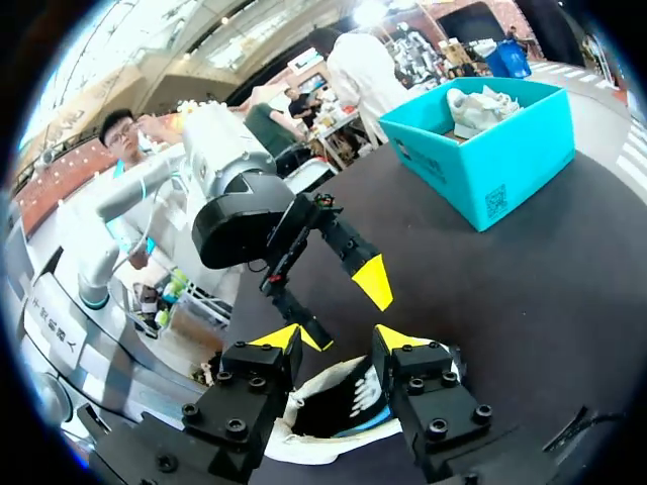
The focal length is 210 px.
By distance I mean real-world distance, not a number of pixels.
Input: Between pixel (173, 361) and pixel (433, 216), how far is it?
Output: 252.5 cm
Input: Give the depth of pixel (433, 216) relative to the camera.
Output: 34.7 cm
Input: how far between pixel (176, 359) and pixel (418, 386)
Output: 250.4 cm
Input: Depth ordering question: pixel (321, 280) in front of pixel (173, 361) relative to the camera? True or false?
Output: True
